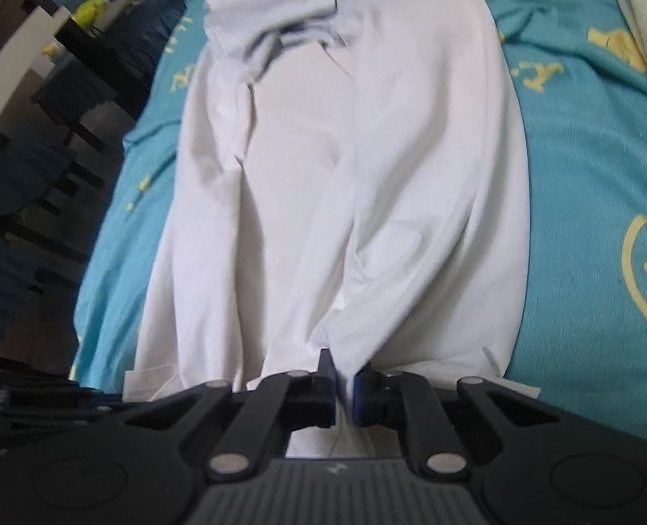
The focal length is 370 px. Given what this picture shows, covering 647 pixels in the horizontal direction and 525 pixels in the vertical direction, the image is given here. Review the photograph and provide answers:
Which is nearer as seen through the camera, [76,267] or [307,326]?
[307,326]

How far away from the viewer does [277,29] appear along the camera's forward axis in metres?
0.334

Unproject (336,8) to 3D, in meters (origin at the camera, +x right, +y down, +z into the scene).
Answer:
(0.010, -0.254, 0.310)

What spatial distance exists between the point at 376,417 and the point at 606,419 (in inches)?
5.96

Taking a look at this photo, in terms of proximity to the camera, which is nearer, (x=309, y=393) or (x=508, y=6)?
(x=309, y=393)

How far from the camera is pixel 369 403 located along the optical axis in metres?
0.093

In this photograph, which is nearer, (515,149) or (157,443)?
(157,443)

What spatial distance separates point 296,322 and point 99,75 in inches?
38.05

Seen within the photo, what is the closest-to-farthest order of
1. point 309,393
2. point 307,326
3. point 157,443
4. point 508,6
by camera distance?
point 157,443, point 309,393, point 307,326, point 508,6

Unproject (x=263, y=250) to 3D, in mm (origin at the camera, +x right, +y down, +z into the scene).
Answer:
(-40, -8, 248)

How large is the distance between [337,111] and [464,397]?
0.243 meters

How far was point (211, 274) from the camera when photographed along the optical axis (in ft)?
0.726

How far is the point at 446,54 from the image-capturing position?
0.764 feet

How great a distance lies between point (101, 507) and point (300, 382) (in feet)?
0.218

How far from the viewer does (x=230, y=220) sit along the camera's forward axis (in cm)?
24.7

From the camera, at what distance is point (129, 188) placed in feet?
1.267

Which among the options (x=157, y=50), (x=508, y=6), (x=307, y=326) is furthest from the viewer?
(x=157, y=50)

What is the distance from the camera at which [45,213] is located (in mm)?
1354

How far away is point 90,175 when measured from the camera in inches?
48.02

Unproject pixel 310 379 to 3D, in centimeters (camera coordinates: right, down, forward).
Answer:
(-0.4, 3.3, 10.3)

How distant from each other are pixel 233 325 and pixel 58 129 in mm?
1622

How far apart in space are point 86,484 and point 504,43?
353 millimetres

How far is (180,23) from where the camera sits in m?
0.561
